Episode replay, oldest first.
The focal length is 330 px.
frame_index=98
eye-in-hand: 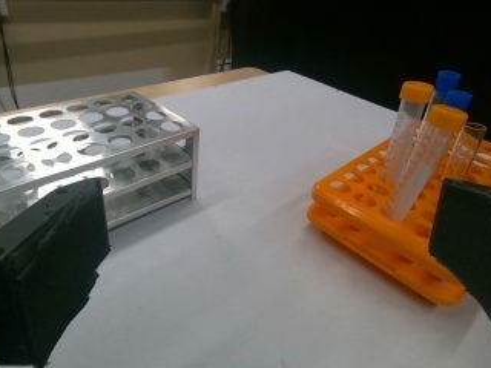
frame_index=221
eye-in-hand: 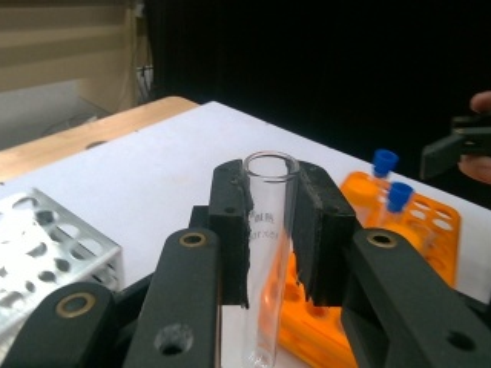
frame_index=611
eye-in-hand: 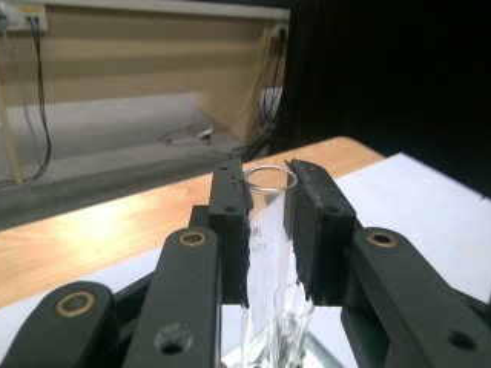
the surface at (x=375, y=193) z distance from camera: 422 mm
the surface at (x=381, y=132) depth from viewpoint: 1258 mm
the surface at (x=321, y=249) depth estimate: 83 mm
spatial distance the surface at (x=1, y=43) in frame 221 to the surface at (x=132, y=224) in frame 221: 1423 mm
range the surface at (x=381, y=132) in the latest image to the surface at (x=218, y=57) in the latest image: 838 mm
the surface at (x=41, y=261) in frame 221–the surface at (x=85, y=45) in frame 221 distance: 1681 mm
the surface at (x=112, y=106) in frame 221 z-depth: 2013 mm
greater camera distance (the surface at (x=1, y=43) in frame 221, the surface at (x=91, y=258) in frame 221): The surface at (x=1, y=43) in frame 221
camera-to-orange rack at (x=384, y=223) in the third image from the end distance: 241 mm
